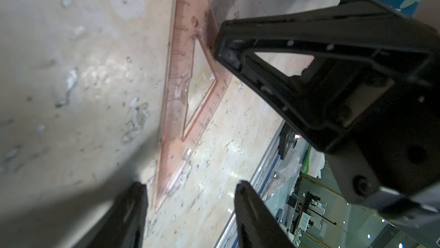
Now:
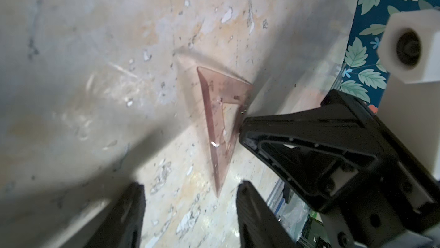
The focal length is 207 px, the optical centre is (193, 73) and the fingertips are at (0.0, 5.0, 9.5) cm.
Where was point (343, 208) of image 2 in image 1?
[363, 143]
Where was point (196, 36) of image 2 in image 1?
out of view
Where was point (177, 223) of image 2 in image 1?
[167, 181]
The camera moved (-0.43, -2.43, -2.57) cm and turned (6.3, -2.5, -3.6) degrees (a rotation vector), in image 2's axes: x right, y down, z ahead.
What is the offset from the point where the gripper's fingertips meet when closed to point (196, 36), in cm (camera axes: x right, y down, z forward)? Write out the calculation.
In image 1: out of view, so can't triangulate
Depth by eye ≈ 10.2 cm
Right of the camera = (x − centre x) × depth ÷ focal length = (196 − 193) × 10.2 ÷ 207 = 0.1 cm
Down from the camera = (y − centre y) × depth ÷ focal length = (36 − 73) × 10.2 ÷ 207 = -1.8 cm
Offset = (right, down, depth) − fingertips = (0.1, -1.8, 10.2) − (0.0, 5.0, 9.5) = (0.1, -6.8, 0.7) cm
Is that point where the fingertips would close? no
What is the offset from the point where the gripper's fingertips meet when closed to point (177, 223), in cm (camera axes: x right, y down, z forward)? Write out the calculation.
In image 1: (167, 181)
Lens distortion: small, but non-square pixels can throw off triangulation
Depth by eye ≈ 13.0 cm
Right of the camera ≈ -0.9 cm
Down from the camera ≈ 8.8 cm
Offset = (right, down, depth) − fingertips = (-0.9, 8.8, 13.0) − (0.0, 5.0, 9.5) = (-0.9, 3.8, 3.5) cm
Is that point where the fingertips would close? no
